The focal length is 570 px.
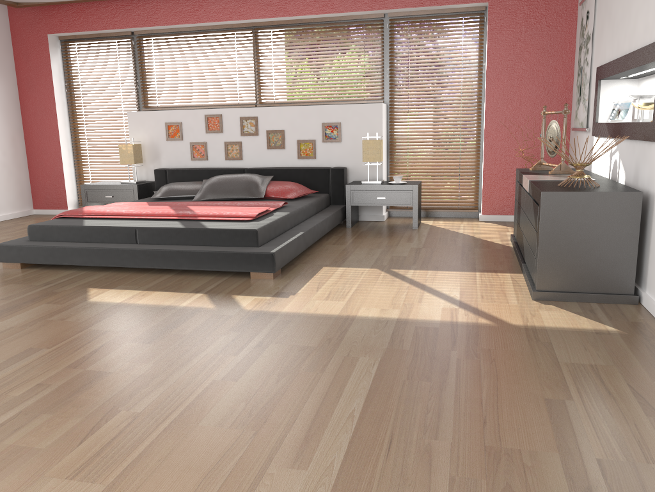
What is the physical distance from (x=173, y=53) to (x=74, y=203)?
225cm

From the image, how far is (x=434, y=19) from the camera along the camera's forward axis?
5754 mm

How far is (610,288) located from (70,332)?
284 cm

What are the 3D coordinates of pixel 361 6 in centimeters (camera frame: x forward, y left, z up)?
(567, -34, 239)

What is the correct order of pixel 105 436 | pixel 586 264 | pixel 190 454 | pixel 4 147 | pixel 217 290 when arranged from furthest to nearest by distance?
pixel 4 147 > pixel 217 290 > pixel 586 264 > pixel 105 436 > pixel 190 454

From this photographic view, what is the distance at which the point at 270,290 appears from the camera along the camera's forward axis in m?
3.49

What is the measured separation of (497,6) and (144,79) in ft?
13.0

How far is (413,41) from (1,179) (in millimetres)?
4910

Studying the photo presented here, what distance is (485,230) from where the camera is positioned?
5.27 metres

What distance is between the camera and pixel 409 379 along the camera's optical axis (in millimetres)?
2222

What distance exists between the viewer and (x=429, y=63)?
5808 millimetres

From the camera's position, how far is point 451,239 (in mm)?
4923

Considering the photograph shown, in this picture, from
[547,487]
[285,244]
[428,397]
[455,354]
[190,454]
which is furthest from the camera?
[285,244]

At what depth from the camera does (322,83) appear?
6.10 m

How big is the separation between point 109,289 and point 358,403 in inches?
85.5

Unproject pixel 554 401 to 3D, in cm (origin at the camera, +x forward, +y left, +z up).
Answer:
(202, -81, -55)

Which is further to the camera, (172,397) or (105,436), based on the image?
(172,397)

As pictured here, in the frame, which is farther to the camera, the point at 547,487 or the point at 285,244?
the point at 285,244

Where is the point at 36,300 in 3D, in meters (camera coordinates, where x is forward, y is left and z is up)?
(3.39, 1.74, -0.33)

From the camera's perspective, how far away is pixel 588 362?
234 centimetres

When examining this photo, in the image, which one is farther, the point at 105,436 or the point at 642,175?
the point at 642,175

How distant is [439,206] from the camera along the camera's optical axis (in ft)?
19.9

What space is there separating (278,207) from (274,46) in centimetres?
237
